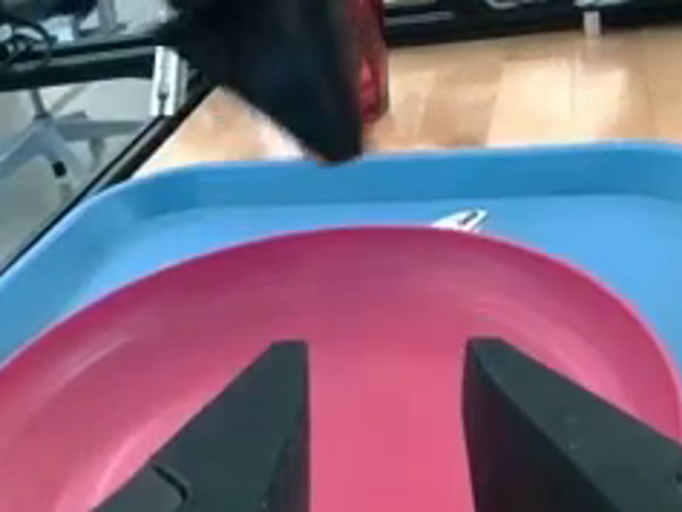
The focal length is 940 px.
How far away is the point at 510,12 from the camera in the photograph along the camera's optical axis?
716 mm

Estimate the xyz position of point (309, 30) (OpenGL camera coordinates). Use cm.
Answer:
(-1.1, 7.7, -31.1)

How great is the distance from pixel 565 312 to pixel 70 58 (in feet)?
2.041

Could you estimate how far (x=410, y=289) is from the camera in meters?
0.378

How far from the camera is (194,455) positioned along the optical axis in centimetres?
7.3

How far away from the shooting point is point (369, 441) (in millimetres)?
324

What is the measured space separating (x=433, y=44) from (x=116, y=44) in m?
0.293

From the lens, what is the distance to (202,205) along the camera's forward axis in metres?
0.538

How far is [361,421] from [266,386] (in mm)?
249

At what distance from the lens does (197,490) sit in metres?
0.067

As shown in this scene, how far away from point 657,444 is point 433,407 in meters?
0.255

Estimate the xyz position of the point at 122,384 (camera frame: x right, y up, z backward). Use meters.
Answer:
(-0.087, -0.051, -0.365)

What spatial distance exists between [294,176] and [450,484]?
258mm

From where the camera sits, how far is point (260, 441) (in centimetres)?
7.6

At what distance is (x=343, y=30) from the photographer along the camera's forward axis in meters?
0.316

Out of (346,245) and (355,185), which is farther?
(355,185)

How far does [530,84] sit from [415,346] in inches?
12.73

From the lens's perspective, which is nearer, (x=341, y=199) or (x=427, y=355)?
(x=427, y=355)

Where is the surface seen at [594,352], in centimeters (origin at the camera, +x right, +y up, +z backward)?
(9.1, -3.4, -33.6)

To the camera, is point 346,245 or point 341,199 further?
point 341,199

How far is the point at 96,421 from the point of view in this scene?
347mm
